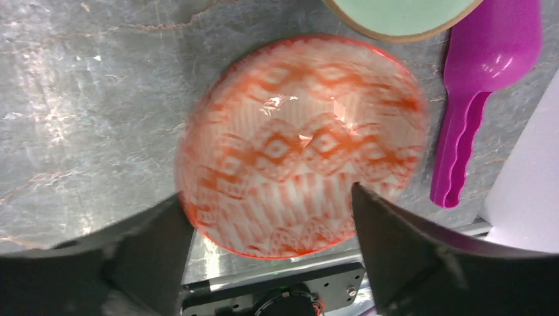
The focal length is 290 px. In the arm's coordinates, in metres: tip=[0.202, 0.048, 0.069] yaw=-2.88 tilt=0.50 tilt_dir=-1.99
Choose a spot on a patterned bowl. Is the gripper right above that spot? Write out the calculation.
Patterned bowl: pixel (272, 201)
Where the gripper would land: (246, 140)
Gap right in the picture ≈ 0.001 m
Gap up in the picture ≈ -0.009 m
Picture right, in the arm's axes = (cos(yaw), sin(yaw)) = (cos(-2.88), sin(-2.88)) = (-0.966, -0.259)
Picture up, in the arm's axes = (-sin(yaw), cos(yaw)) = (0.259, -0.966)
Move = gap right × picture right + gap up × picture up = 0.001 × (-0.966, -0.259) + (-0.009) × (0.259, -0.966) = (-0.003, 0.008) m
Goal = tip + move = (0.202, 0.048) + (-0.003, 0.008) = (0.199, 0.056) m
Length of the move = √((-0.003)² + 0.008²) = 0.009 m
Lined up (within 0.02 m)? 0.009 < 0.02, so yes
